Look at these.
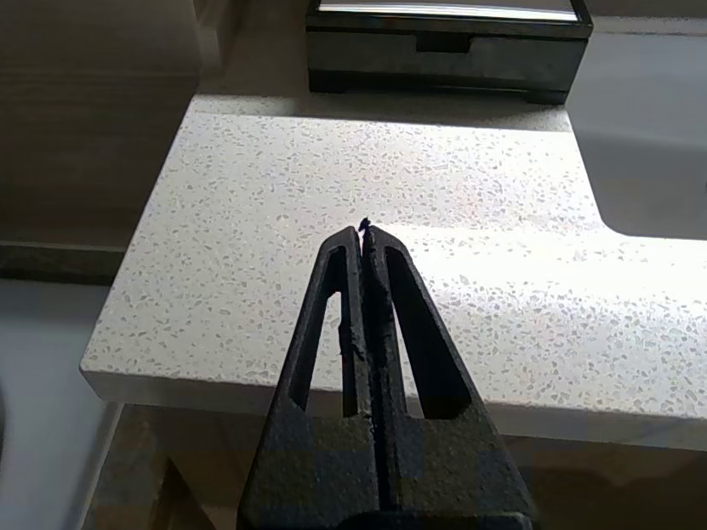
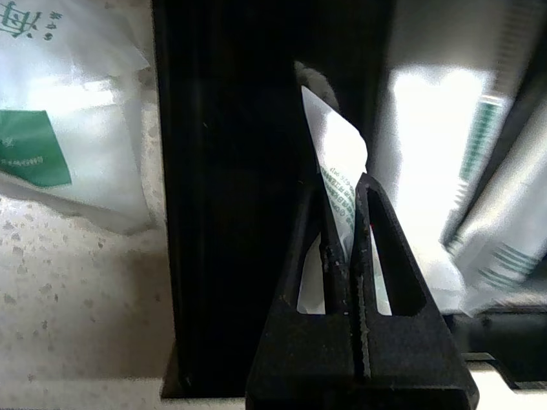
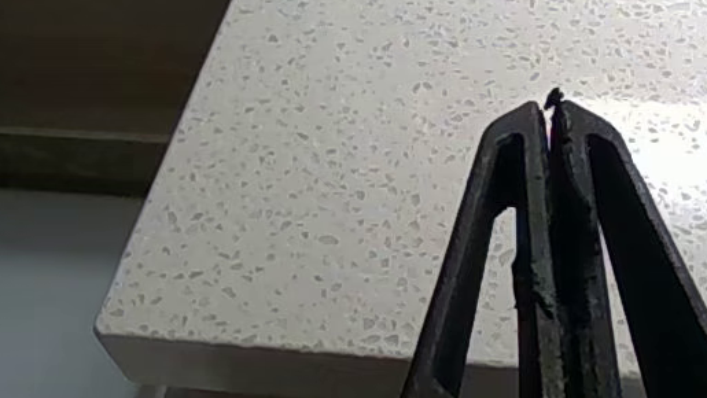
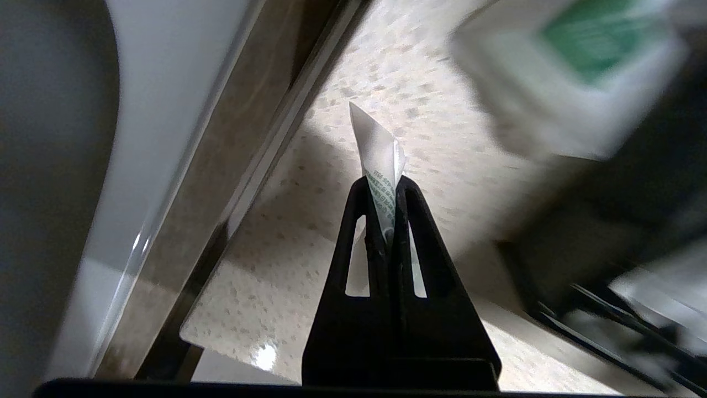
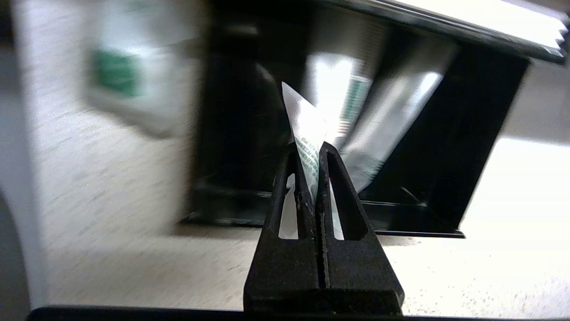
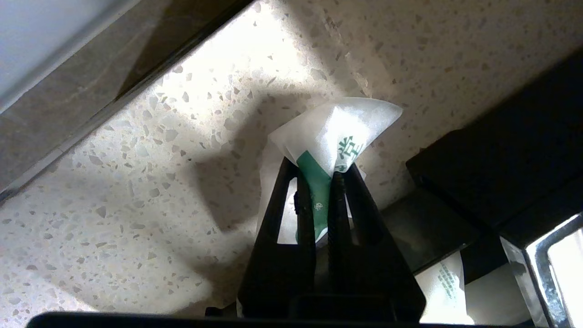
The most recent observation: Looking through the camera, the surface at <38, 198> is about 124 millimetres away.
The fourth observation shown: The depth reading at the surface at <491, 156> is 161 millimetres.
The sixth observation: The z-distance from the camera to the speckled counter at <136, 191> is 131 millimetres.
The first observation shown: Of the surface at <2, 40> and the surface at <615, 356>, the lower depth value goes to the surface at <615, 356>.
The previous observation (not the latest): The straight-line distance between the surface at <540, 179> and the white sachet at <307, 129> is 306 millimetres.
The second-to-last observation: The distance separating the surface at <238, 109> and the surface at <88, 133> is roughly 103 millimetres.
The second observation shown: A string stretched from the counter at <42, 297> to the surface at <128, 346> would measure 43 millimetres.
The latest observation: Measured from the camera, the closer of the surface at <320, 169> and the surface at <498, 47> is the surface at <320, 169>.
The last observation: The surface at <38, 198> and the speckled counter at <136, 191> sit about 39 millimetres from each other.
